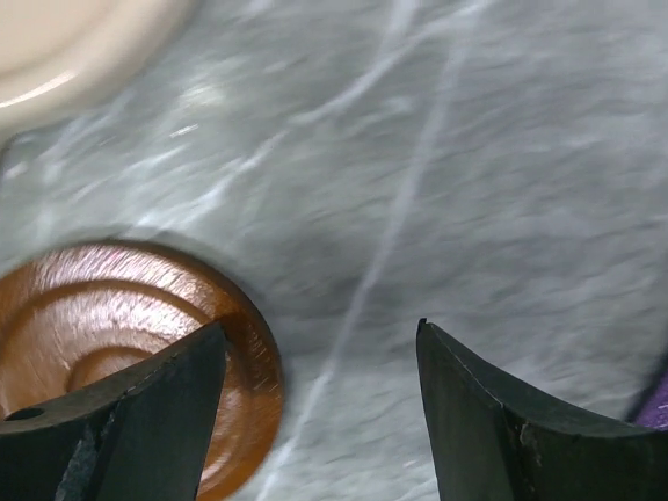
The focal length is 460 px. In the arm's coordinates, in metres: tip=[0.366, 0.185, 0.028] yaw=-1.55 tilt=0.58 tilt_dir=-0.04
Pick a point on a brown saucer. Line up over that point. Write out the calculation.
Brown saucer: pixel (85, 312)
Where the gripper would land: (320, 317)
Error right in the picture ≈ -0.077 m
Error up in the picture ≈ 0.008 m
Picture right, in the arm's axes = (cos(yaw), sin(yaw)) = (cos(-1.55), sin(-1.55)) = (0.021, -1.000)
Picture up, in the arm's axes = (-sin(yaw), cos(yaw)) = (1.000, 0.021)
Move = error right × picture right + error up × picture up = -0.077 × (0.021, -1.000) + 0.008 × (1.000, 0.021) = (0.006, 0.077) m
Target = tip + move = (0.366, 0.185) + (0.006, 0.077) = (0.372, 0.262) m
Length of the move = √(0.006² + 0.077²) = 0.077 m
Lined up before the move (within 0.02 m)? 0.077 ≥ 0.02, so no
